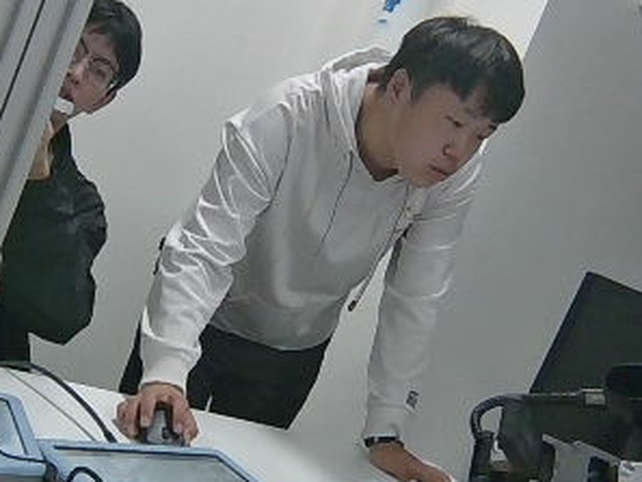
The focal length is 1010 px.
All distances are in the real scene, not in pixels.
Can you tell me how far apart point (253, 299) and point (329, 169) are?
0.956 feet

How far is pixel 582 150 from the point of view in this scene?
106.94 inches

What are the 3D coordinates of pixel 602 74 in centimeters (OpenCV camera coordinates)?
(72.3, -42.9, 267.0)

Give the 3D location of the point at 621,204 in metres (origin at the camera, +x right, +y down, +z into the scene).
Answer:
(0.829, -0.101, 2.856)

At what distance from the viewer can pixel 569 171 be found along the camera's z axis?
271.2 cm

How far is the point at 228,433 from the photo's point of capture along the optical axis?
157.5 centimetres

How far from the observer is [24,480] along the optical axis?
3.407ft

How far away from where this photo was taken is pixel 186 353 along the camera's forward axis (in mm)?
1532

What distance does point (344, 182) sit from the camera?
164.7 centimetres

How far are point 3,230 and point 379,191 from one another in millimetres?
1056

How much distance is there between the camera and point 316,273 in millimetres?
1740

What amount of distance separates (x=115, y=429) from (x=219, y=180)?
0.467 m

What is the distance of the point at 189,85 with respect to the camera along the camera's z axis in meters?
2.816

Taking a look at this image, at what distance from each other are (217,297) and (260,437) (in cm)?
23.9

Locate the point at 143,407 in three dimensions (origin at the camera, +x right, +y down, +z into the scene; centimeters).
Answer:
(-24.3, 22.8, 136.0)

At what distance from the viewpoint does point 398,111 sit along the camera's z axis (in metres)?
1.507
